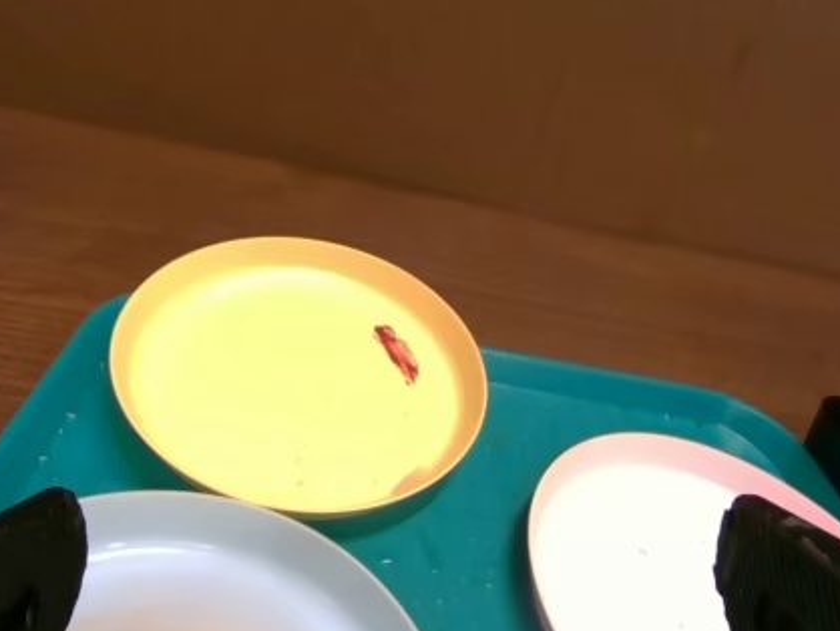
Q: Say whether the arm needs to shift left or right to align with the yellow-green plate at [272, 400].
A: left
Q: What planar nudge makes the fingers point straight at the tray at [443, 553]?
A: right: 17 mm, then down: 151 mm
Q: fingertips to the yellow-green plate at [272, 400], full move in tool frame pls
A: left: 65 mm, then down: 118 mm, then forward: 195 mm
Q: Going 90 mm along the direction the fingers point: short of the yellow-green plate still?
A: yes
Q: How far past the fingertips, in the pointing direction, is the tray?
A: around 131 mm
